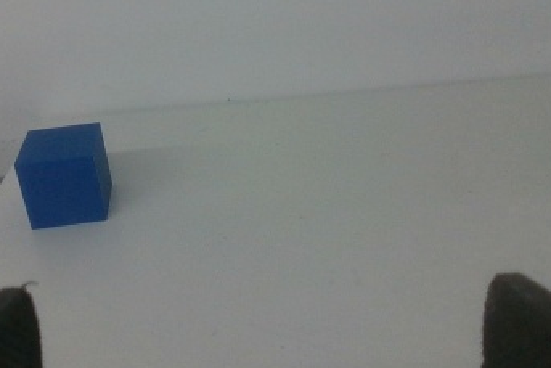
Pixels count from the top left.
TCP lateral offset to the blue cube (centimetres)	left: 11.4
the blue cube depth estimate (centimetres)	47.0
